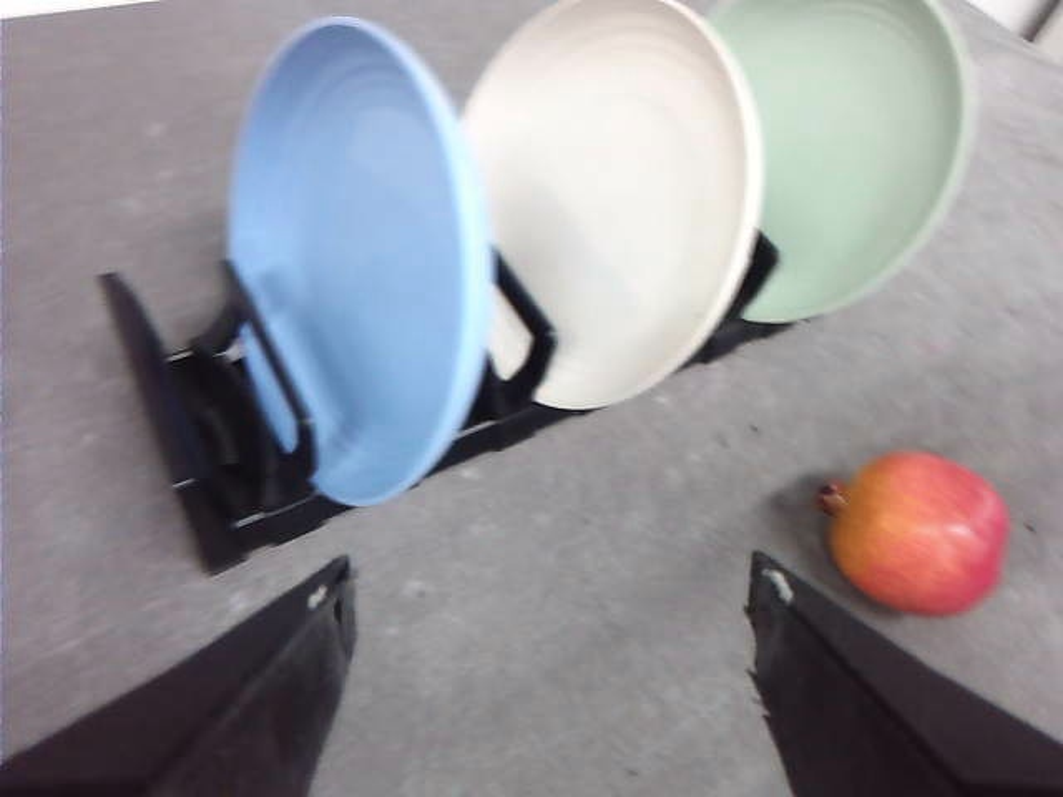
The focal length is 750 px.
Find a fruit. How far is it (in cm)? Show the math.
Location: (920, 523)
Endpoints: (898, 608), (923, 454)
Apparent span = sqrt((923 - 898)**2 + (608 - 454)**2) = 156 px
Physical span ~ 7.6 cm
Depth = focal length * physical span / apparent span = 750 * 7.6 / 156 = 36.5 cm
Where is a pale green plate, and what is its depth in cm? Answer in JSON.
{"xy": [861, 87], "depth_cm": 43.3}
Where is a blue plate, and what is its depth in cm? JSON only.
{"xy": [359, 244], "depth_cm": 35.4}
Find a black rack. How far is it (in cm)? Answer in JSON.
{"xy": [249, 497], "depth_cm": 35.0}
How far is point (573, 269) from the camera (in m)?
0.413
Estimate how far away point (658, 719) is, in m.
0.343
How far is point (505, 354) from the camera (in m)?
0.418
